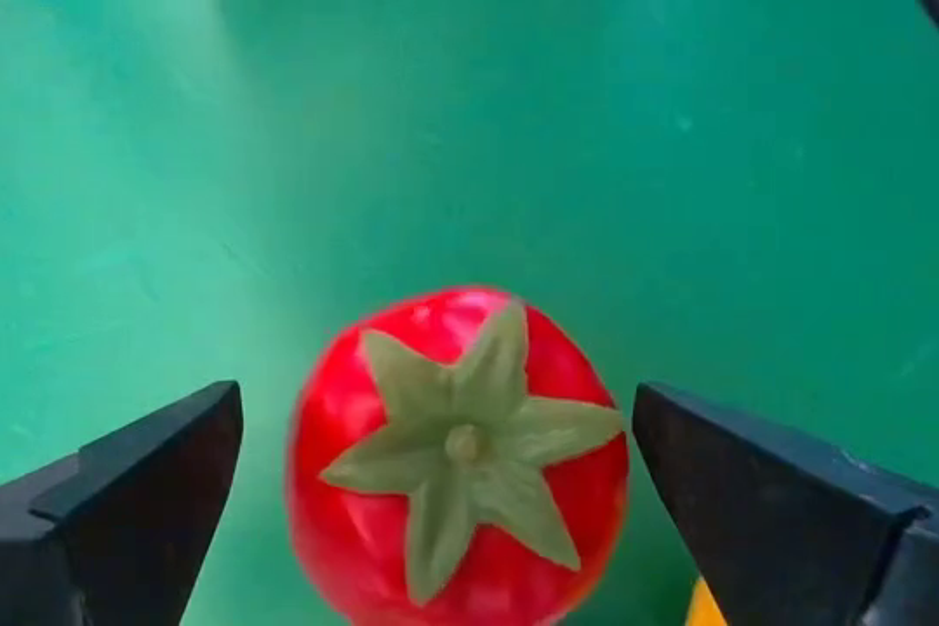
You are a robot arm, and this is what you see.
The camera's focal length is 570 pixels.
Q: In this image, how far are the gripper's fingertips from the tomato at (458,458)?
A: 19 millimetres
